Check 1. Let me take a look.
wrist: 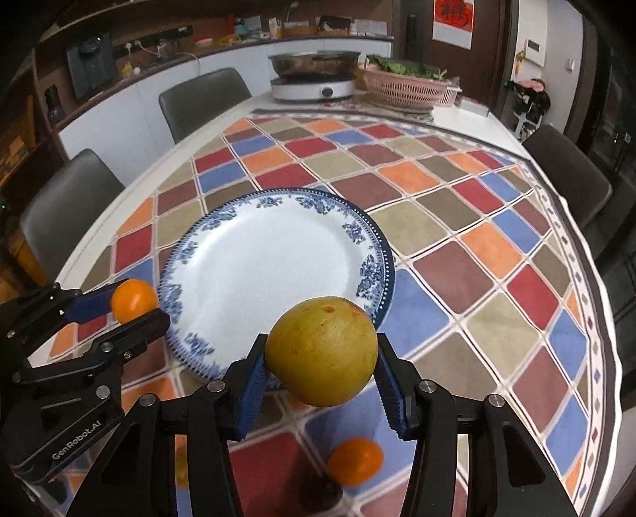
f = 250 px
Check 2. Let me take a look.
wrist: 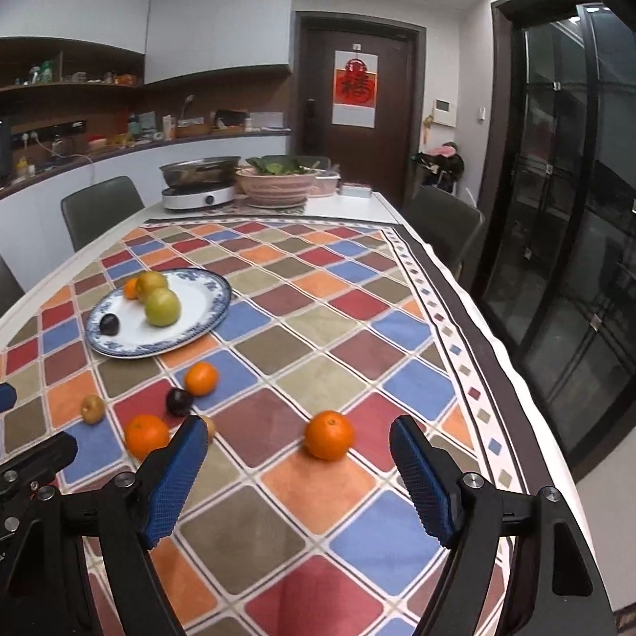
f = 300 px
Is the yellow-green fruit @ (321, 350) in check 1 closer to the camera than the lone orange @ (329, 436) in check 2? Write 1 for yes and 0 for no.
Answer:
1
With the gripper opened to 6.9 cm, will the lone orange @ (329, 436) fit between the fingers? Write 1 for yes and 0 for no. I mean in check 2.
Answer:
1
